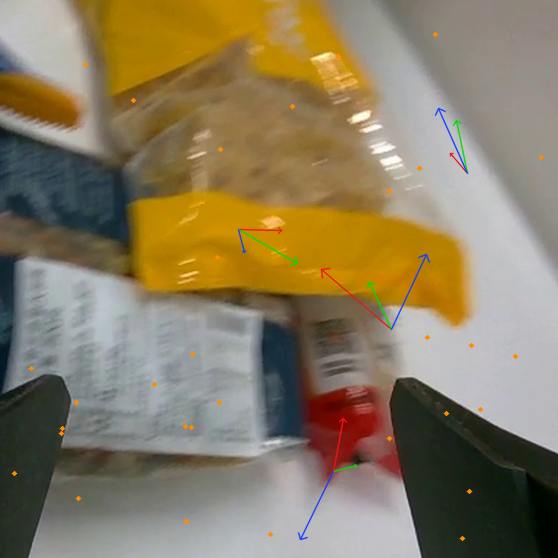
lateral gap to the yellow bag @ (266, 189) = right: 1.2 centimeters
